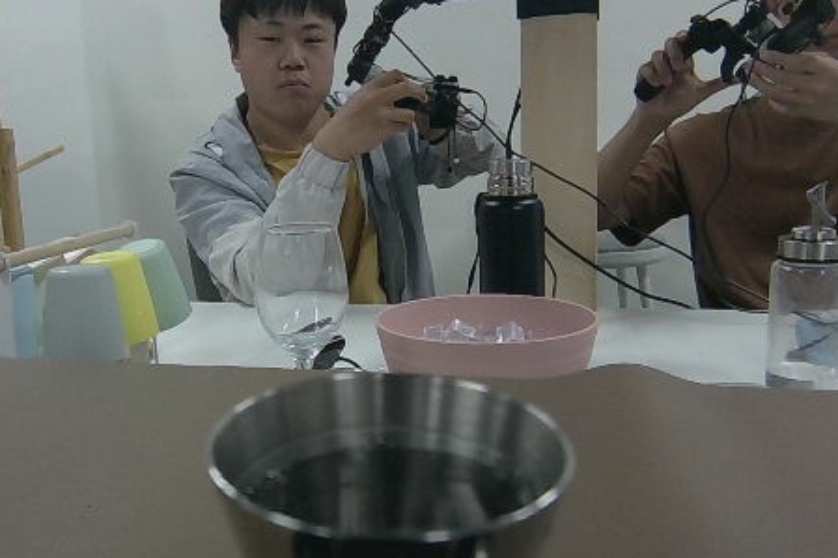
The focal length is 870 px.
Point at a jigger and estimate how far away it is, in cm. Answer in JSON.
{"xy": [372, 555], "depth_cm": 16.4}
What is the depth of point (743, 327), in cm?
107.3
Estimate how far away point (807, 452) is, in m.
0.430
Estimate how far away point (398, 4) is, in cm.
118.5
